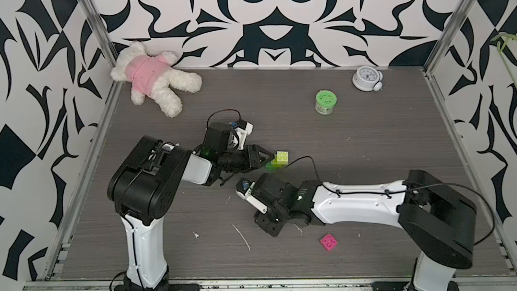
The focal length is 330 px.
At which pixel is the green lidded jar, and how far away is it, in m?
(325, 99), 1.080 m
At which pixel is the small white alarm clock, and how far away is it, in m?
(368, 78), 1.156 m
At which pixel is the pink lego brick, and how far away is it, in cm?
(328, 242), 82.1 cm
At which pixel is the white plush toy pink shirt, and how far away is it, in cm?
(148, 75), 108.0 cm
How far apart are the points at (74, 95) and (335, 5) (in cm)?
87.1
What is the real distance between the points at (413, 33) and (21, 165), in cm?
123.8
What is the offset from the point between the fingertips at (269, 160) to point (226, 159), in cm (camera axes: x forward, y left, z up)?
-10.9, 11.5, 2.1
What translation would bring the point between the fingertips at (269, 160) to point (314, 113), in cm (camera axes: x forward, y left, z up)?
14.2, -15.6, 13.1
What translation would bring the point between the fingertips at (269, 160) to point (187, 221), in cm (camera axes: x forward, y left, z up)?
-9.0, 22.2, -14.7
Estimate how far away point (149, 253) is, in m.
0.591
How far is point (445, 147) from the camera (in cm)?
104.5
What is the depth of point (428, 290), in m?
0.626
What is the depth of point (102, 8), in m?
1.073
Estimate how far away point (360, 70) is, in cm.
117.4
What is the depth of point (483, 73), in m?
0.988
